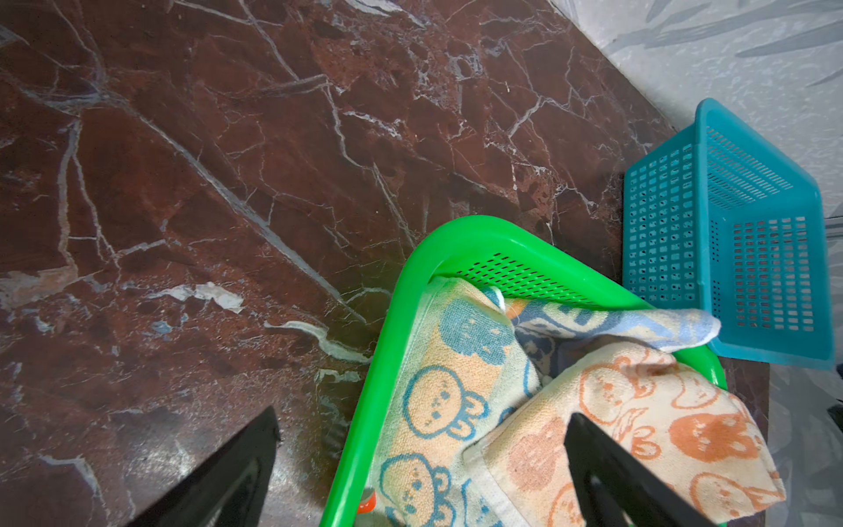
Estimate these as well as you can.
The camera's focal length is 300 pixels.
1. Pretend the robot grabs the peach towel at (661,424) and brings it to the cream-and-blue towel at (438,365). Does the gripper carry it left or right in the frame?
left
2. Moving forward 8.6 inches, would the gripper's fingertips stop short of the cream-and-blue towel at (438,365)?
no
